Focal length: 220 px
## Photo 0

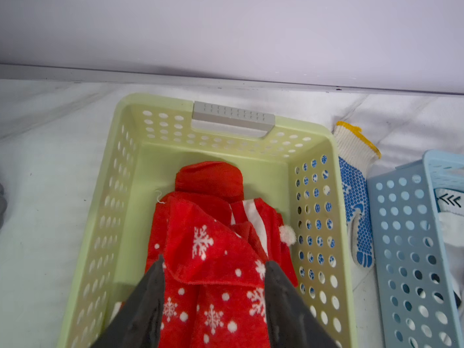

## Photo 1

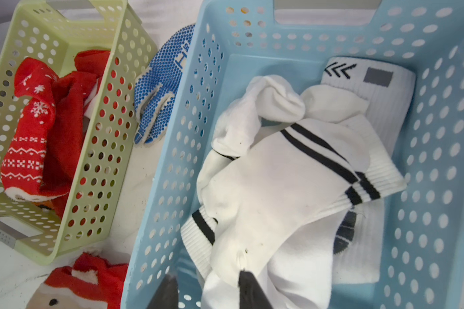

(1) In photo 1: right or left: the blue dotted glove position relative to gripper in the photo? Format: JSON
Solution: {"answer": "left"}
